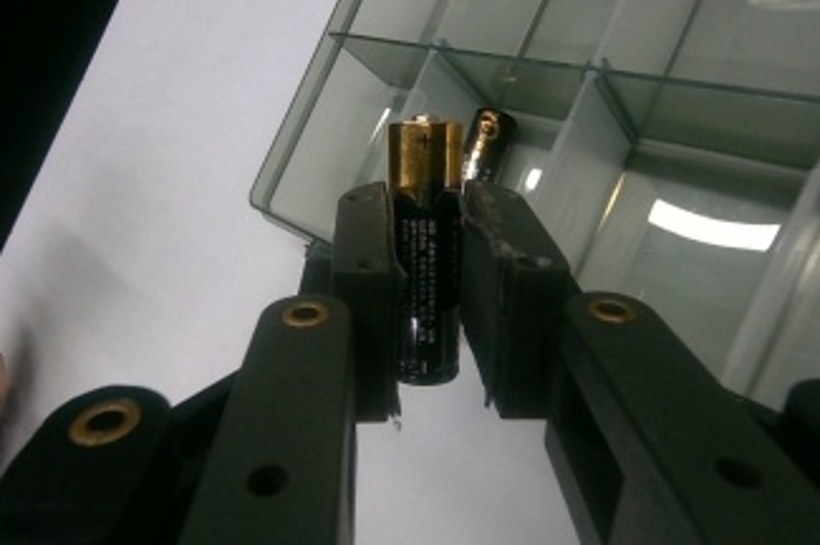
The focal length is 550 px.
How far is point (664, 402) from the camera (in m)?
0.06
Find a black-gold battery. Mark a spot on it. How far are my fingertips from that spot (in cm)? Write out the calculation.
Where the fingertips would meet: at (428, 274), depth ~ 11.2 cm
Black-gold battery: at (425, 137), depth ~ 8.8 cm
Forward = object depth - fingertip depth = 8.8 - 11.2 = -2.4 cm
Right of the fingertips ~ -0.2 cm
Down from the fingertips ~ -2.3 cm
Total distance = sqrt(forward**2 + right**2 + down**2) = sqrt((-2.4)**2 + (-0.2)**2 + (-2.3)**2) = 3.3 cm
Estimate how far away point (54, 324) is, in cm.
33.8
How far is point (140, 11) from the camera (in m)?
0.39
